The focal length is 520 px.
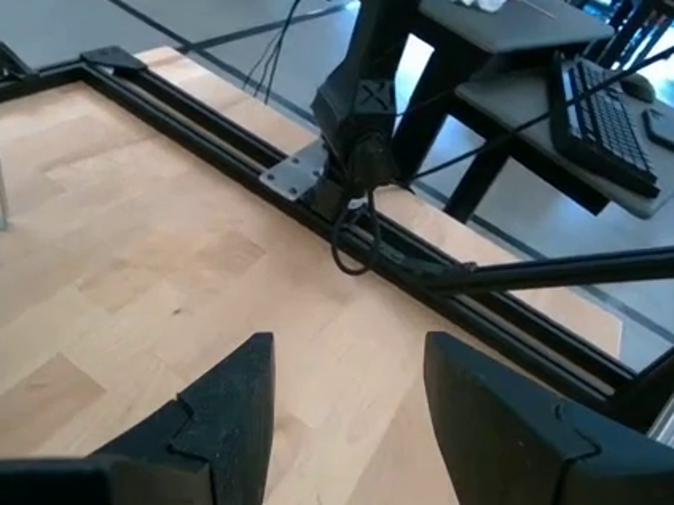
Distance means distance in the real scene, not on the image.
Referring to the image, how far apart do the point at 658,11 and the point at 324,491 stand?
3732mm

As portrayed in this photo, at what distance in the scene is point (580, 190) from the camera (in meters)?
0.823

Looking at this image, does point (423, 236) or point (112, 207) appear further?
point (423, 236)

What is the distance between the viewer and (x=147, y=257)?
0.469 metres

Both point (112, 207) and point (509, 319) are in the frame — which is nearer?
point (112, 207)

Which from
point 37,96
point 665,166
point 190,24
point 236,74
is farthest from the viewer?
point 190,24

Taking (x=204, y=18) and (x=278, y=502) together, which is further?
(x=204, y=18)

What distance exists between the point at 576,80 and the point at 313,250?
0.699 m

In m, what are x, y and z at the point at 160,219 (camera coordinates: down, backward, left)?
(-0.034, -0.512, 0.180)

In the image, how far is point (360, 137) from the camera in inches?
19.74

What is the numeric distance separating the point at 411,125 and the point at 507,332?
0.532 m

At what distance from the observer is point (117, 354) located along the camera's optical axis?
387 mm

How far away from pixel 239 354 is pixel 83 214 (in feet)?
1.481

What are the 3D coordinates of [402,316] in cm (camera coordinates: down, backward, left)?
(6.5, -53.0, -6.5)

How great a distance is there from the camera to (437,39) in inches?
34.81

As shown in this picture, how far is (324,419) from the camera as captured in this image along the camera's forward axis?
16.20 inches

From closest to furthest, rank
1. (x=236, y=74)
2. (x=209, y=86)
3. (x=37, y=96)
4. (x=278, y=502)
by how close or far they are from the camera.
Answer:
(x=278, y=502)
(x=37, y=96)
(x=209, y=86)
(x=236, y=74)

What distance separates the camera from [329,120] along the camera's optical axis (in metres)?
0.506

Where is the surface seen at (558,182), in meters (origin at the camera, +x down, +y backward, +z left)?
(-0.111, -0.841, -0.348)

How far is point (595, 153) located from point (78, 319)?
0.718 metres

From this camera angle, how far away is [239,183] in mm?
596

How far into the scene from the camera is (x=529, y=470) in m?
0.067

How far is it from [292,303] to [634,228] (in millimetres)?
2891
